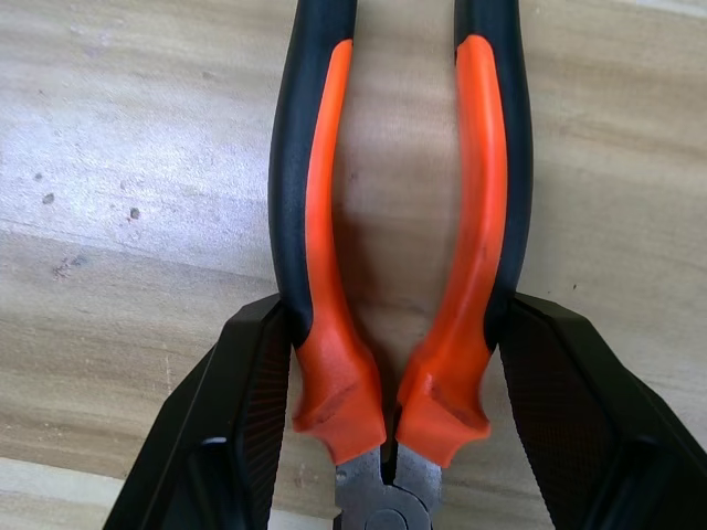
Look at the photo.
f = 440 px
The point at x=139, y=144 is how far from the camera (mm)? 105 mm
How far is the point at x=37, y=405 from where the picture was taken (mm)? 110 mm
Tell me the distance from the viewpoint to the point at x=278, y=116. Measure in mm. 84 mm
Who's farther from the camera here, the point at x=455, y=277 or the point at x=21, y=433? the point at x=21, y=433
